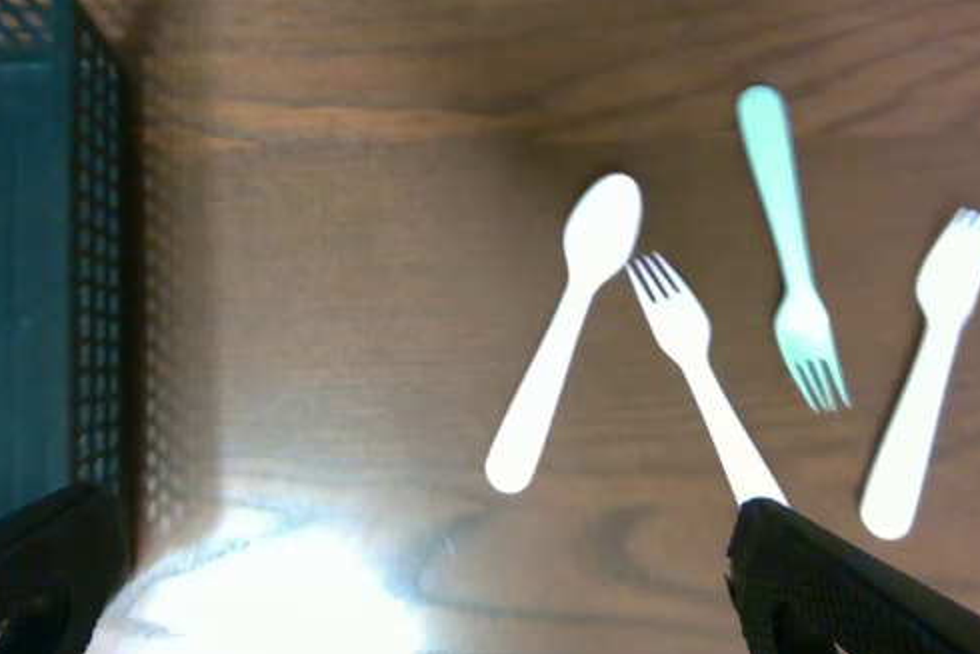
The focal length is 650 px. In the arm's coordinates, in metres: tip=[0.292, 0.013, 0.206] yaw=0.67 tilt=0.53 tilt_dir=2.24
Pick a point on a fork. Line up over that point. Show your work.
Fork: pixel (957, 265)
Spot straight below the gripper: (422, 422)
Gap right in the image ≈ 0.260 m
Gap up in the image ≈ 0.077 m
Image right, in the arm's axes = (cos(yaw), sin(yaw)) = (cos(0.67), sin(0.67)) = (0.784, 0.621)
Image up, in the arm's axes = (-sin(yaw), cos(yaw)) = (-0.621, 0.784)
Move = gap right × image right + gap up × image up = 0.260 × (0.784, 0.621) + 0.077 × (-0.621, 0.784) = (0.156, 0.222) m
Target = tip + move = (0.292, 0.013) + (0.156, 0.222) = (0.448, 0.235) m
Length of the move = √(0.156² + 0.222²) = 0.271 m
Lined up before moving (within 0.02 m)? 0.271 ≥ 0.02, so no
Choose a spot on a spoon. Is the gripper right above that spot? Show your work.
Spoon: pixel (601, 233)
Spot straight below the gripper: (422, 422)
Gap right in the image ≈ 0.087 m
Gap up in the image ≈ 0.092 m
Image right, in the arm's axes = (cos(yaw), sin(yaw)) = (cos(0.67), sin(0.67)) = (0.784, 0.621)
Image up, in the arm's axes = (-sin(yaw), cos(yaw)) = (-0.621, 0.784)
Move = gap right × image right + gap up × image up = 0.087 × (0.784, 0.621) + 0.092 × (-0.621, 0.784) = (0.011, 0.126) m
Target = tip + move = (0.292, 0.013) + (0.011, 0.126) = (0.303, 0.139) m
Length of the move = √(0.011² + 0.126²) = 0.126 m
Lined up (within 0.02 m)? 0.126 ≥ 0.02, so no
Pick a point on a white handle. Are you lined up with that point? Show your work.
White handle: pixel (895, 485)
Spot straight below the gripper: (422, 422)
Gap right in the image ≈ 0.226 m
Gap up in the image ≈ -0.029 m
Image right, in the arm's axes = (cos(yaw), sin(yaw)) = (cos(0.67), sin(0.67)) = (0.784, 0.621)
Image up, in the arm's axes = (-sin(yaw), cos(yaw)) = (-0.621, 0.784)
Move = gap right × image right + gap up × image up = 0.226 × (0.784, 0.621) + (-0.029) × (-0.621, 0.784) = (0.195, 0.118) m
Target = tip + move = (0.292, 0.013) + (0.195, 0.118) = (0.487, 0.131) m
Length of the move = √(0.195² + 0.118²) = 0.228 m
Lined up (within 0.02 m)? 0.228 ≥ 0.02, so no
